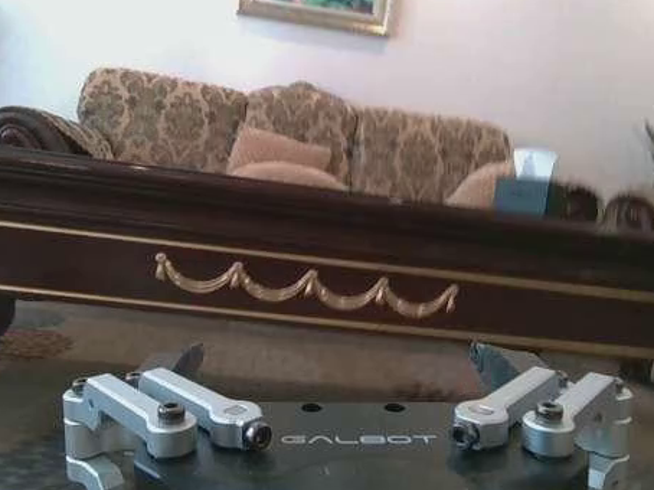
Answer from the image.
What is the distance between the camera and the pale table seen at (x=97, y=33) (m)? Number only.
Not found

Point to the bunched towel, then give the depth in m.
Not found

For this photo, is the point at (x=478, y=15) or the table seen at (x=288, y=235) closer to the camera?
table seen at (x=288, y=235)

